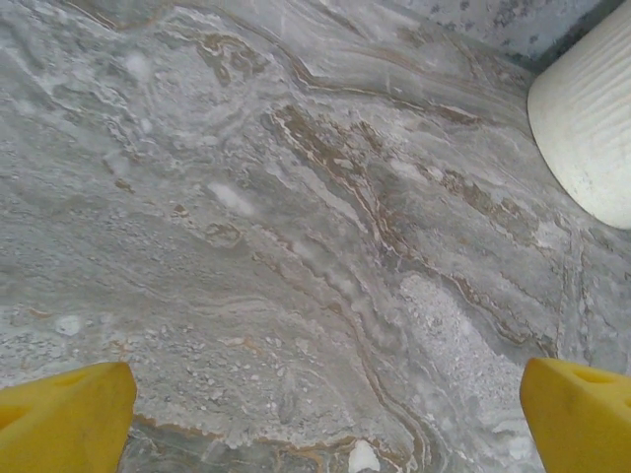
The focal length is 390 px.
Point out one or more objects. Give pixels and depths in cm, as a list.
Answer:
- bare marble table (296,197): 27.3 cm

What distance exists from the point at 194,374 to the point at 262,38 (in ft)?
0.85

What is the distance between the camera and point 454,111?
0.39m

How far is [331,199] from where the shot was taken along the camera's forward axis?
28.5 cm

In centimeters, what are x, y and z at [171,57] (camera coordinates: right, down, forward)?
(-10.5, -12.6, 26.9)

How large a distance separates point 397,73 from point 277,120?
0.15m

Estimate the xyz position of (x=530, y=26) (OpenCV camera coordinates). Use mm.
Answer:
(260, -261, 472)

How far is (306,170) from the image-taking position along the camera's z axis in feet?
0.93

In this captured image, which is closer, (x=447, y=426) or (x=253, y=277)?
(x=253, y=277)

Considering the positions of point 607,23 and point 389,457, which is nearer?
point 389,457

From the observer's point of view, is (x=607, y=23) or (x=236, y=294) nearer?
(x=236, y=294)

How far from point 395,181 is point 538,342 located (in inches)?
7.20

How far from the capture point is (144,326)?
0.20 meters

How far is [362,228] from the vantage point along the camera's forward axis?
28.8cm

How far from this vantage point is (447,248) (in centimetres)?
31.7

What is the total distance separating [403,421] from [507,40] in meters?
0.48

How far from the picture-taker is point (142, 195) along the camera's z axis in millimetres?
228

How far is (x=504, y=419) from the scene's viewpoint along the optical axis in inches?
11.11
